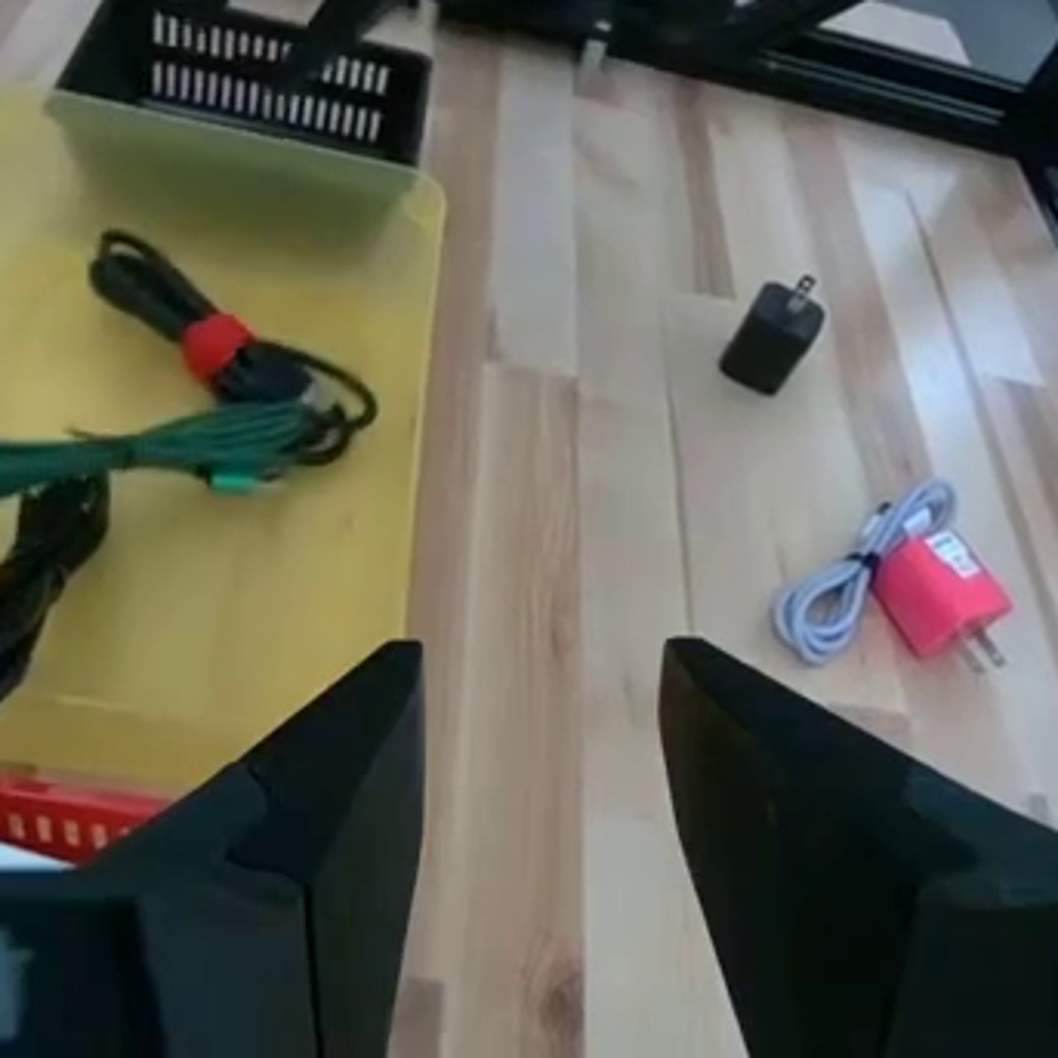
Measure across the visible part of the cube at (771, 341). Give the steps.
True size ≈ 5.9 cm
Opposite edges: (744, 388), (810, 276)
Size in the image = √((810 - 744)² + (388 - 276)²) = 130 px
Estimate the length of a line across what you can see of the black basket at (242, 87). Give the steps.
True size ≈ 15.6 cm
Opposite edges: (83, 36), (424, 110)
Size in the image = √((424 - 83)² + (110 - 36)²) = 349 px
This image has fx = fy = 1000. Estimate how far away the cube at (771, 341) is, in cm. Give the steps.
Distance = focal length · true size / size in the image = 1000 · 5.9 / 130 = 45.4 cm
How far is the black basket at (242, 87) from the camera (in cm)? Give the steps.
Distance = focal length · true size / size in the image = 1000 · 15.6 / 349 = 44.7 cm
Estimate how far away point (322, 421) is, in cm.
39.1
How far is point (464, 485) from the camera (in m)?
0.41
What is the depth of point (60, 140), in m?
0.40
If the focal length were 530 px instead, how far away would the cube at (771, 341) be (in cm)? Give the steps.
Distance = focal length · true size / size in the image = 530 · 5.9 / 130 = 24.1 cm
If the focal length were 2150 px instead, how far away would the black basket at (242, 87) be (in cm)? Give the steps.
Distance = focal length · true size / size in the image = 2150 · 15.6 / 349 = 96.1 cm
